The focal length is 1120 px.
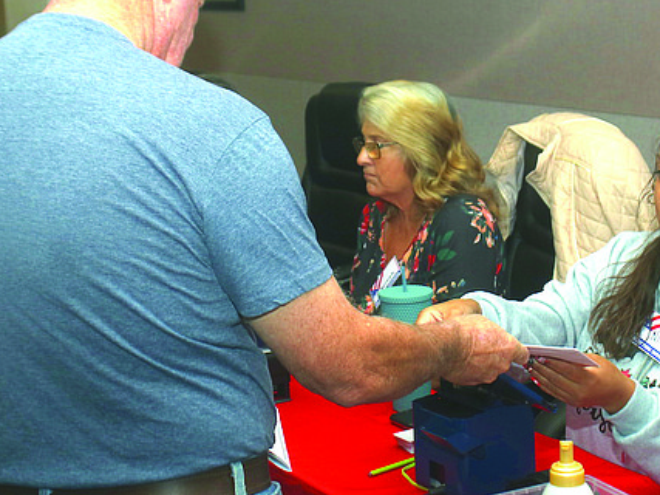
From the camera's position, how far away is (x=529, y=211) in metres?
3.01

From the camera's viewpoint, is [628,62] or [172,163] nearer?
[172,163]

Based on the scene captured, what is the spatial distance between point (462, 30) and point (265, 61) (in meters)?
1.41

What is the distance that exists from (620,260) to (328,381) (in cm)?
110

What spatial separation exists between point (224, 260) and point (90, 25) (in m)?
0.30

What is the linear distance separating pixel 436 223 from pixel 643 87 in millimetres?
784

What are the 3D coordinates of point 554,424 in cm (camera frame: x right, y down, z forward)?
(44, 35, 222)

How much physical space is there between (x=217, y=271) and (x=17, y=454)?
306 millimetres

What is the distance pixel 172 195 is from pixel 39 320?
192mm

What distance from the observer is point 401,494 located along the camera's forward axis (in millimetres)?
1798

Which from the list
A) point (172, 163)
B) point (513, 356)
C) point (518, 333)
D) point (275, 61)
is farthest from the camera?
point (275, 61)

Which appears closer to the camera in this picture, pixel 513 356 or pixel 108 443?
pixel 108 443

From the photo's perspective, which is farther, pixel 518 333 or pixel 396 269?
pixel 396 269

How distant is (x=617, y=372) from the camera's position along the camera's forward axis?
1665 millimetres

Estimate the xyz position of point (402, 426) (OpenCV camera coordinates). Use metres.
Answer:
(0.13, 0.33, 2.08)

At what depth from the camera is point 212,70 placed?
17.6 feet

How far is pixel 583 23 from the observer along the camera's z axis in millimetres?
3266

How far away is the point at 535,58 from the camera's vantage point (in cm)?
347

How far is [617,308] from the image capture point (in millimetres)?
2088

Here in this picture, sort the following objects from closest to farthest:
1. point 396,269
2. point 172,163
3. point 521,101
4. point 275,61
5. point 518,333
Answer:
point 172,163
point 518,333
point 396,269
point 521,101
point 275,61

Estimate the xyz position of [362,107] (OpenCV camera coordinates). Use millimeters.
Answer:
(87, -377, 3014)

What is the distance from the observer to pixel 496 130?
366cm

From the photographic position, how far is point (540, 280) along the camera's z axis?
2.97m
